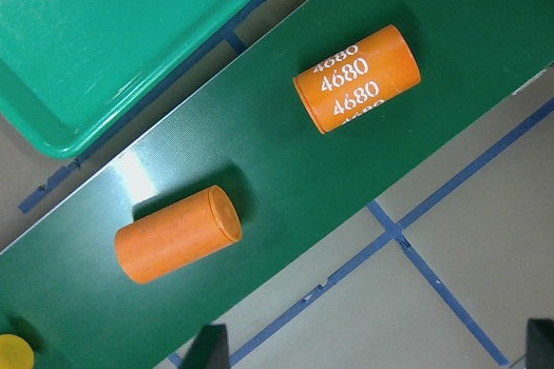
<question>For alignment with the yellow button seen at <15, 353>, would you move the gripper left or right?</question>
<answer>Left</answer>
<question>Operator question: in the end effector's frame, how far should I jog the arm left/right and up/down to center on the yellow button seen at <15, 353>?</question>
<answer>Left: 26.7 centimeters and down: 11.8 centimeters</answer>
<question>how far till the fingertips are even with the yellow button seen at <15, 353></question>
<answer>About 21.4 centimeters</answer>
